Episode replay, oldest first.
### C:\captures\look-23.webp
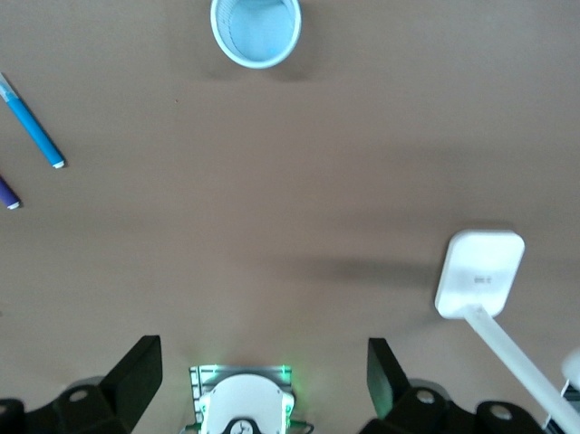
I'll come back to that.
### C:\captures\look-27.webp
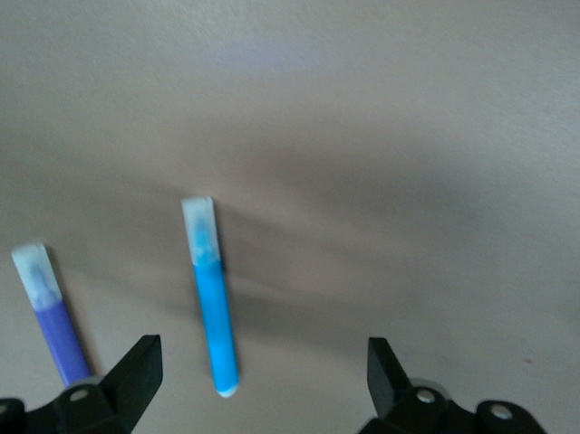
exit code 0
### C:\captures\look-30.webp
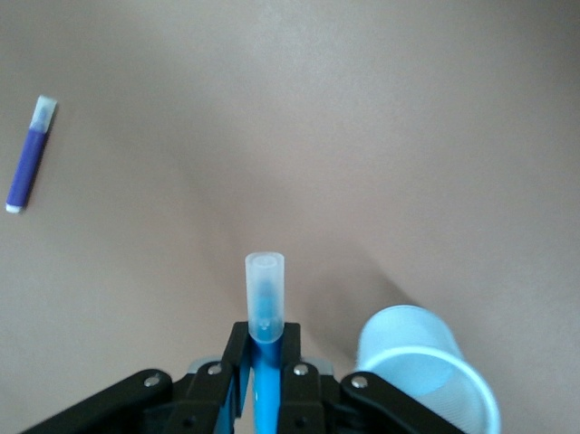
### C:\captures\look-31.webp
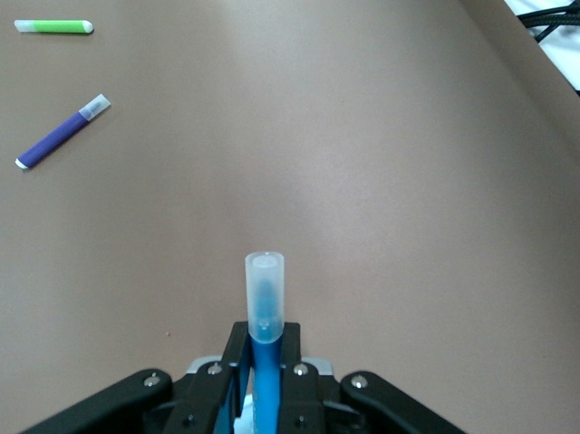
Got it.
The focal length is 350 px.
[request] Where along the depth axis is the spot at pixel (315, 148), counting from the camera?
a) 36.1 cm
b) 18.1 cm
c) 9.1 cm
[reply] a) 36.1 cm
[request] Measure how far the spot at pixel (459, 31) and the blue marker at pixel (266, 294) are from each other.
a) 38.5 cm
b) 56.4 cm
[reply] a) 38.5 cm
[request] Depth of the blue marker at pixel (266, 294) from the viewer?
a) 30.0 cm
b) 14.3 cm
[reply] b) 14.3 cm
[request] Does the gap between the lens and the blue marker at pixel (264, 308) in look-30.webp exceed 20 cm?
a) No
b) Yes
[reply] a) No
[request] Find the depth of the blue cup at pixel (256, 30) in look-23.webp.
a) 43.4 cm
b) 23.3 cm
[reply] a) 43.4 cm
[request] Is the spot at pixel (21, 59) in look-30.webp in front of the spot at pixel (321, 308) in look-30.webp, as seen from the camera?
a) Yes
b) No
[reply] b) No
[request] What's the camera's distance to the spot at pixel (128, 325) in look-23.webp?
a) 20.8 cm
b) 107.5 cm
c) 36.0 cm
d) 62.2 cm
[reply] d) 62.2 cm
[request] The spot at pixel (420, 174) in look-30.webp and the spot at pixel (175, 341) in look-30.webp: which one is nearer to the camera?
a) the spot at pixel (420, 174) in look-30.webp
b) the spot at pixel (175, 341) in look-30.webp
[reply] a) the spot at pixel (420, 174) in look-30.webp
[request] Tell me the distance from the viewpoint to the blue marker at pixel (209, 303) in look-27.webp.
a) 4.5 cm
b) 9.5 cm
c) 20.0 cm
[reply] c) 20.0 cm
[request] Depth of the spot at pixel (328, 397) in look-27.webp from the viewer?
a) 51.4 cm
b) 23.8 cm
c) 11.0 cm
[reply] b) 23.8 cm
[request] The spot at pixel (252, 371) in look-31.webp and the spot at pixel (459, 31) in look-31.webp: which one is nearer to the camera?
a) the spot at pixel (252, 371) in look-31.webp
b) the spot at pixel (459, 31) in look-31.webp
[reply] a) the spot at pixel (252, 371) in look-31.webp
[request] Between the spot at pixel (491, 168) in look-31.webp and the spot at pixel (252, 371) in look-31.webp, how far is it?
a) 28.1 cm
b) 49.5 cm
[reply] a) 28.1 cm
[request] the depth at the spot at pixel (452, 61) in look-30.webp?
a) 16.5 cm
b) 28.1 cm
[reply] b) 28.1 cm
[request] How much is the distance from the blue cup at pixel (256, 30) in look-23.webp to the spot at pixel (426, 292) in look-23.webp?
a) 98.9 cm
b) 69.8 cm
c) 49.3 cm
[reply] c) 49.3 cm
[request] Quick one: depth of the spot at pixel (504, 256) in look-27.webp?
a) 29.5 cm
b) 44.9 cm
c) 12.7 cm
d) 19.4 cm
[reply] d) 19.4 cm
